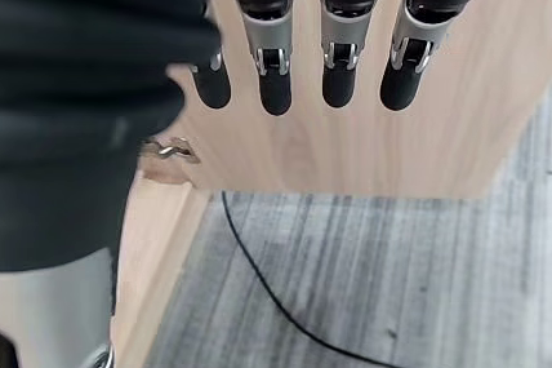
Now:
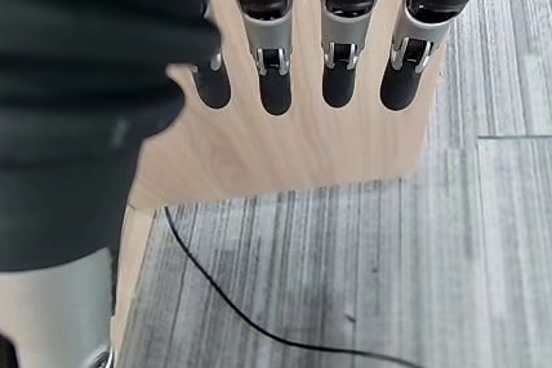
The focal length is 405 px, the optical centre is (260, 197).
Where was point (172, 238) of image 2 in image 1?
[224, 222]
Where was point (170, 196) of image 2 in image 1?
[233, 181]
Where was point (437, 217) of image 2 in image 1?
[496, 247]
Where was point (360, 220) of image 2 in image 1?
[414, 236]
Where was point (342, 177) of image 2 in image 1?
[405, 190]
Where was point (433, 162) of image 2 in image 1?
[499, 190]
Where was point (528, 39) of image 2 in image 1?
out of view
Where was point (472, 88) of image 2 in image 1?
[548, 123]
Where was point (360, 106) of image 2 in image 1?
[447, 119]
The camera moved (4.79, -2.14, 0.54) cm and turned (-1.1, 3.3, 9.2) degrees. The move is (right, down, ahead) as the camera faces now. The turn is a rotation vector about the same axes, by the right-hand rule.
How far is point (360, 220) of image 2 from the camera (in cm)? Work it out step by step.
Same point in image 1: (414, 236)
Lens distortion: small
Without the rotation = (414, 236) rotated by (1.1, -3.3, -9.2) degrees = (391, 205)
Parallax in x = 391 - 360 = 31 px
Pixels from centre = 391 - 260 = 131 px
Depth = (focal length · move right - pixels from centre · move ahead) / parallax = (405 · 4.79 - 131 · 0.54) / 31 = (1939.95 - 70.74) / 31 = 1869.21 / 31 = 60.3 cm
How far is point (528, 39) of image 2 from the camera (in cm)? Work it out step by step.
Same point in image 1: out of view, so can't triangulate
Depth by eye ≈ 66.5 cm
